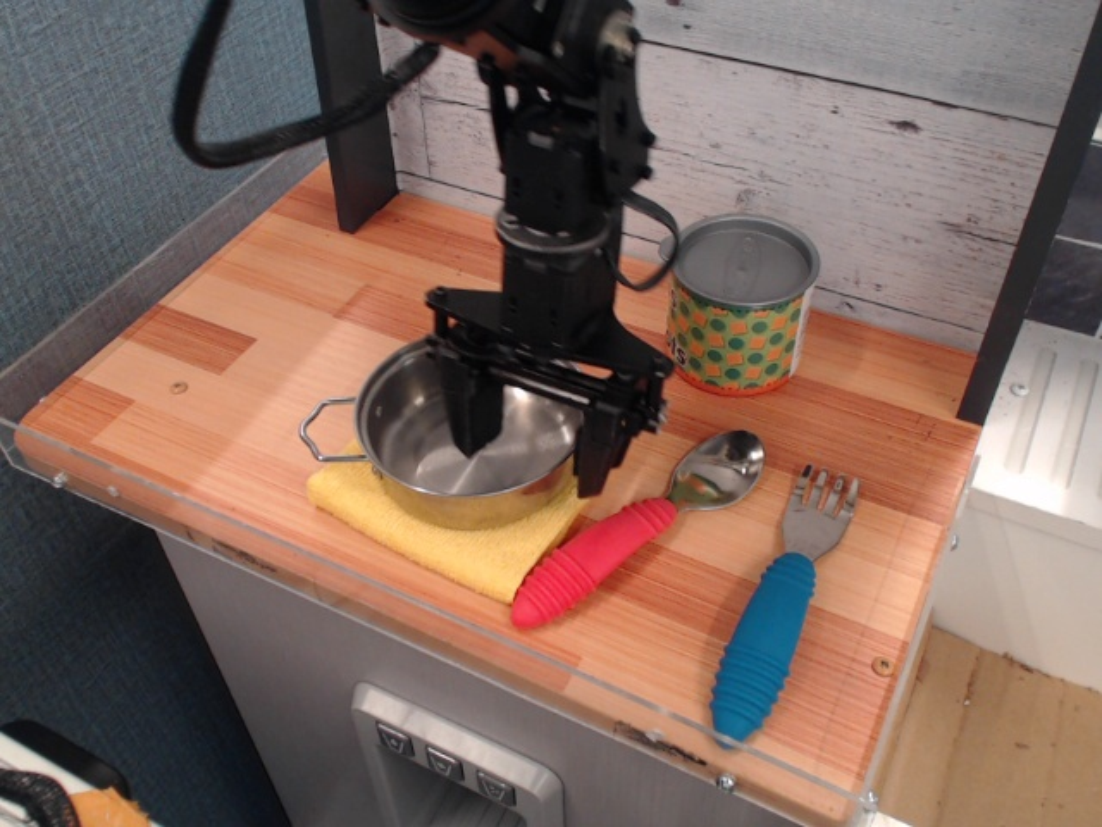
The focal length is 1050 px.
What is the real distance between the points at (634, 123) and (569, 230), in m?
0.04
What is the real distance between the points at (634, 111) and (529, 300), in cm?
7.6
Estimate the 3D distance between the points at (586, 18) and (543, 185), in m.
0.07
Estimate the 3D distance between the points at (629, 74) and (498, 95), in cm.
4.4
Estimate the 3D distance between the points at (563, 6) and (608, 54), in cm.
2.9
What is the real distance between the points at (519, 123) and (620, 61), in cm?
4.5
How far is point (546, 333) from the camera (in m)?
0.38
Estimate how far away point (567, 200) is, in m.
0.35
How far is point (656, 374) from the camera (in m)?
0.38
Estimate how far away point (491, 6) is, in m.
0.25
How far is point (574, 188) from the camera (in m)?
0.34
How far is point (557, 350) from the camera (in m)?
0.38
